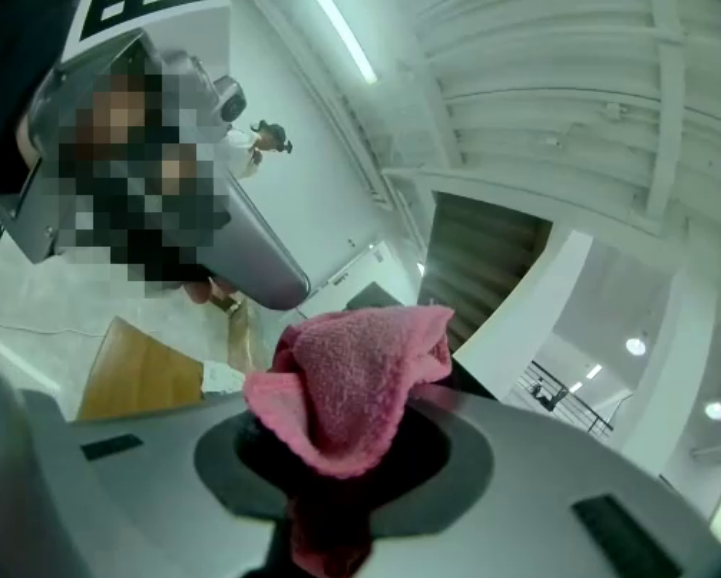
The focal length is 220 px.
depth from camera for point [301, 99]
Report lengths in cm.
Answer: 222.9 centimeters.
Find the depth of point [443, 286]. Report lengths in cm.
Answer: 277.5 centimeters.
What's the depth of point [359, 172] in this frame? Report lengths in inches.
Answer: 123.2 inches.
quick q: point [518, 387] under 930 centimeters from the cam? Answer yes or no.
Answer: Yes.
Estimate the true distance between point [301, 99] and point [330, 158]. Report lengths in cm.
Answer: 92.8 centimeters.
